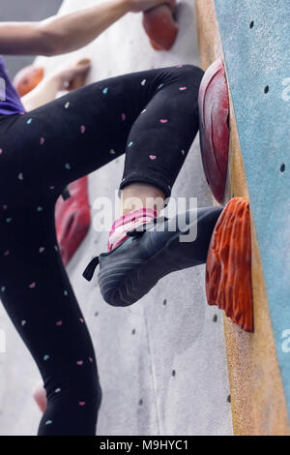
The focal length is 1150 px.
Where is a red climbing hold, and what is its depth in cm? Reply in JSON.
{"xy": [215, 127], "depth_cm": 207.7}
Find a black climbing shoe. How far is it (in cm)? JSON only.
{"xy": [153, 255], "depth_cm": 186.8}
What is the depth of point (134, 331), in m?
2.726
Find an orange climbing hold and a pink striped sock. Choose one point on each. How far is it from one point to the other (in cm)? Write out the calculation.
Orange climbing hold: pixel (232, 264), depth ~ 184.9 cm
Pink striped sock: pixel (129, 226), depth ~ 195.4 cm
Difference in the image plane ~ 18.0 cm
Depth difference = 195.4 - 184.9 = 10.5 cm
Straight-line distance = sqrt(difference in the image plane**2 + depth difference**2) = sqrt(18.0**2 + 10.5**2) = 20.8 cm
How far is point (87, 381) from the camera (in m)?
2.266
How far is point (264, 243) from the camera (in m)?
1.767
